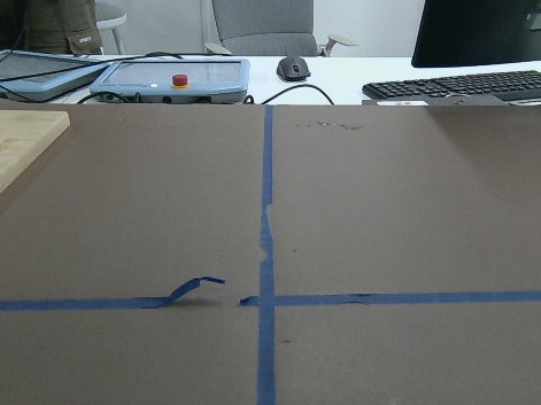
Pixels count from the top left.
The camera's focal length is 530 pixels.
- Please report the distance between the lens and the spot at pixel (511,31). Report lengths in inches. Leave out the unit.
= 29.5
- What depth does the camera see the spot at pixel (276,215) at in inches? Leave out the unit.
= 17.8
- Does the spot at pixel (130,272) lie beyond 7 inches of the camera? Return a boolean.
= true
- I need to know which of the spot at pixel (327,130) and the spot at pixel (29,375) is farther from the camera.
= spot at pixel (327,130)
